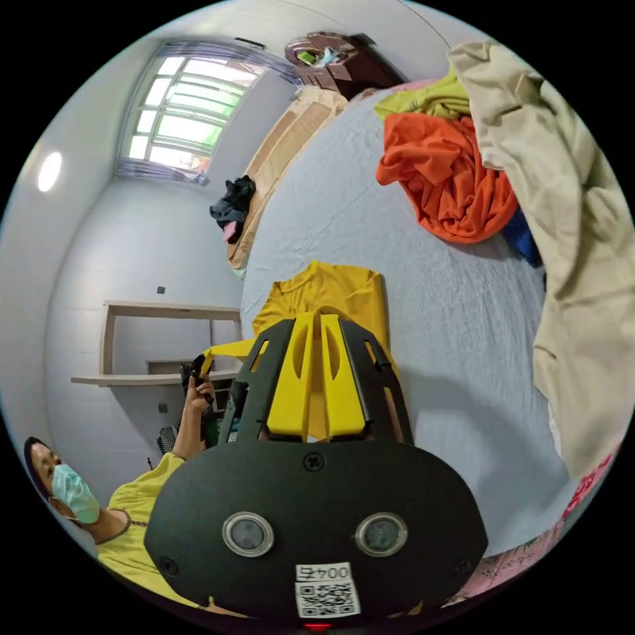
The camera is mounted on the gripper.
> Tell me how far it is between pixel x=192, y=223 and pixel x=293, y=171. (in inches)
153.2 in
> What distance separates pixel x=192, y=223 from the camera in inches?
124.6 in
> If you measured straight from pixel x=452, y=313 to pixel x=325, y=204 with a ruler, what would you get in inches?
20.4 in
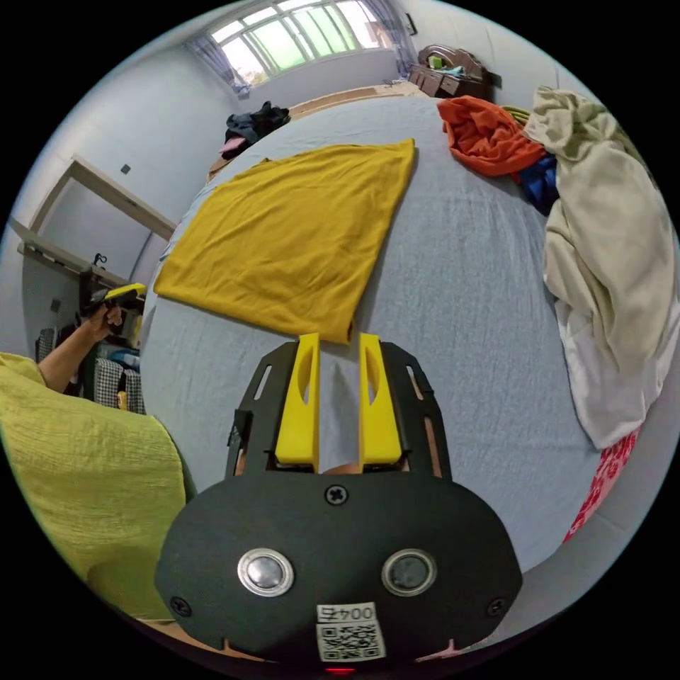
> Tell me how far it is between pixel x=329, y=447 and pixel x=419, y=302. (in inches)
9.3 in
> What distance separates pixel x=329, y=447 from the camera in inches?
10.0 in
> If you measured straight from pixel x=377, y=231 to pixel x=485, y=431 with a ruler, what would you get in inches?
13.2 in
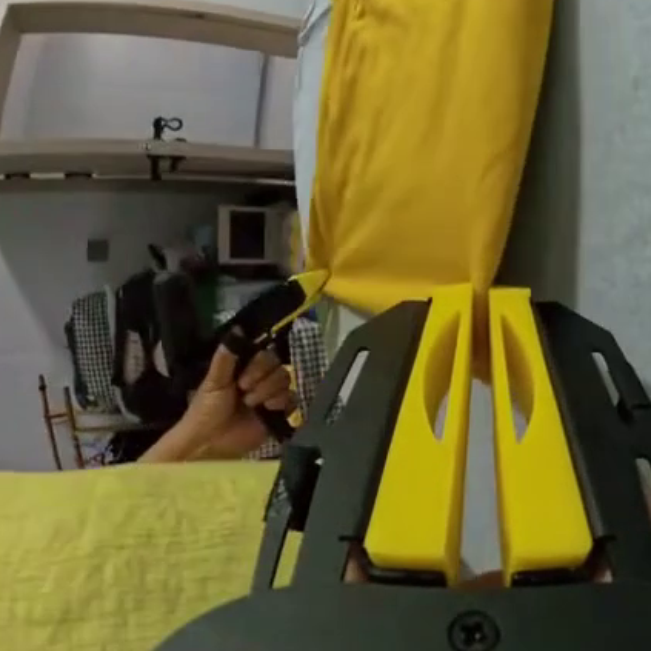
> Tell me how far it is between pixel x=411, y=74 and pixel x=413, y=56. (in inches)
0.6 in
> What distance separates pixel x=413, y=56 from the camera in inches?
11.9 in
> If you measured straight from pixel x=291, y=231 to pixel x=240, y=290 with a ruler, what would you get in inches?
15.7 in
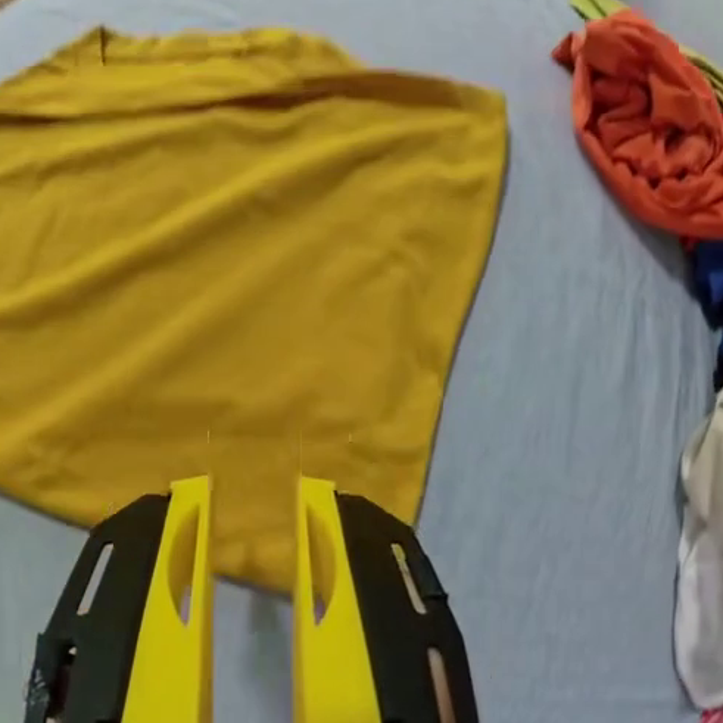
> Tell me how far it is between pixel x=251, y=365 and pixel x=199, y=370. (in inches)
1.6 in
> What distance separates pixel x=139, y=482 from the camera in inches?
10.3 in
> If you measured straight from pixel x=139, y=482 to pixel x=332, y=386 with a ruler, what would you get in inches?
6.4 in
